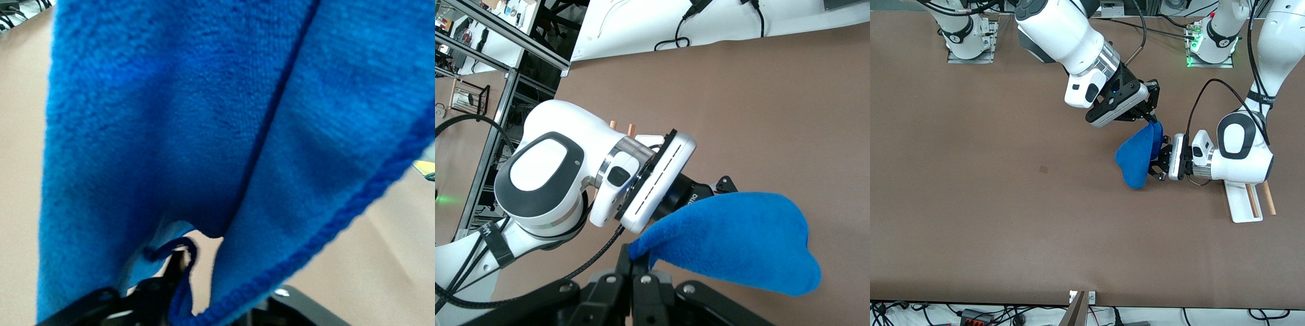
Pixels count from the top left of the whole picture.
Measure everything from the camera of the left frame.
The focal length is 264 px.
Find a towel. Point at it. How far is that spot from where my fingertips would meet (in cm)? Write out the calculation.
Where the fingertips would meet: at (203, 265), depth: about 16.4 cm
Towel: at (204, 122), depth: about 10.1 cm
Ahead = object depth - fingertip depth = 10.1 - 16.4 = -6.3 cm
Right of the fingertips: about 0.5 cm
Down from the fingertips: about -7.9 cm
Distance = sqrt(ahead^2 + right^2 + down^2) = sqrt((-6.3)^2 + 0.5^2 + (-7.9)^2) = 10.1 cm
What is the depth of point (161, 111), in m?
0.092
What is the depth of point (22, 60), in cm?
62.8
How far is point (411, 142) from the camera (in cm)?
6.4
